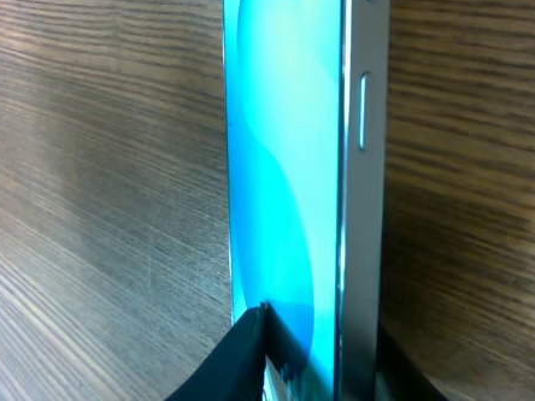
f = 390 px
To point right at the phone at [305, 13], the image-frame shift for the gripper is up.
